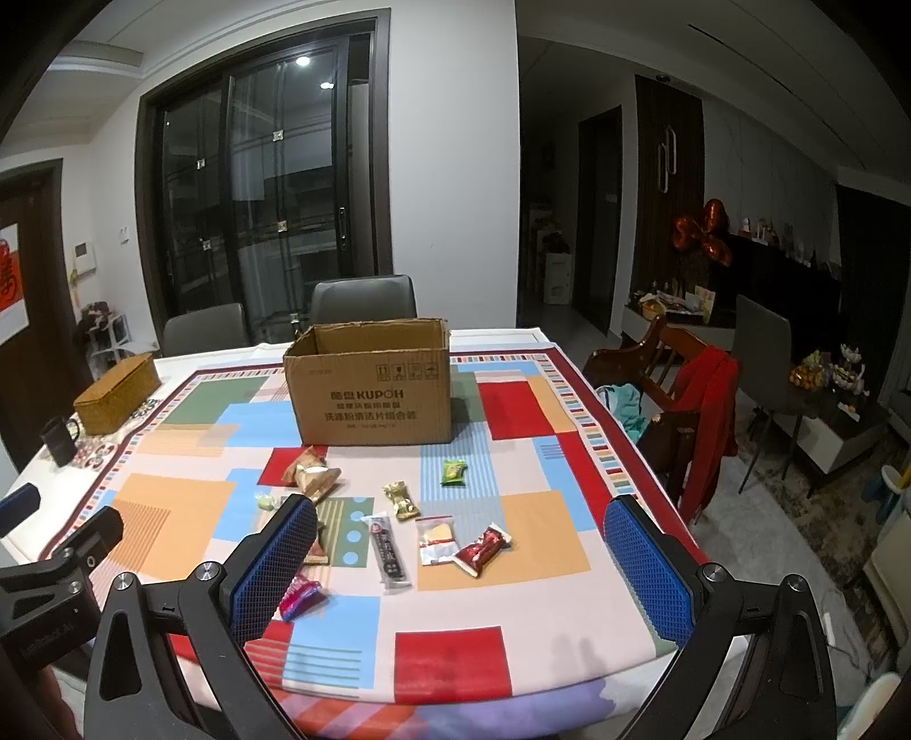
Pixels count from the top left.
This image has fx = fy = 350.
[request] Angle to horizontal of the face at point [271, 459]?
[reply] Roughly 0°
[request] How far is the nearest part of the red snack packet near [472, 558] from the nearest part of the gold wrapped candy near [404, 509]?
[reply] Roughly 7.8 centimetres
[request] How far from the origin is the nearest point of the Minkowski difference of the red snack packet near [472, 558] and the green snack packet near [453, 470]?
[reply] Roughly 9.6 centimetres
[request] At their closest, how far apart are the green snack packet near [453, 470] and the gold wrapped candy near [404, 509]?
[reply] Roughly 4.8 centimetres
